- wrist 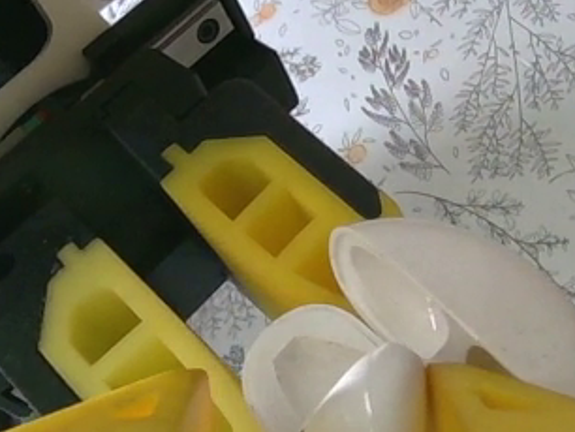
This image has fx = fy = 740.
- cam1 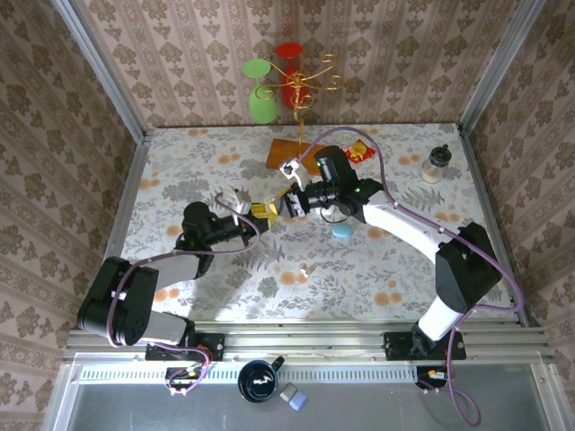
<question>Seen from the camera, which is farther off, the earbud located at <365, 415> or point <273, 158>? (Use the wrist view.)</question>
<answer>point <273, 158></answer>
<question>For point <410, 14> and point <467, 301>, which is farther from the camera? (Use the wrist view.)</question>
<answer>point <410, 14></answer>
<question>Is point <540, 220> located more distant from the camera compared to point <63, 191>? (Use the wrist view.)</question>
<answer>yes</answer>
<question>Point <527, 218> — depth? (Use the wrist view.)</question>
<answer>roughly 320 millimetres</answer>
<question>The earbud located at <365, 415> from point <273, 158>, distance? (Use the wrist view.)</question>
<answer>roughly 58 millimetres</answer>
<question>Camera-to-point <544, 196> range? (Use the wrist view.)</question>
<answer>roughly 320 millimetres</answer>
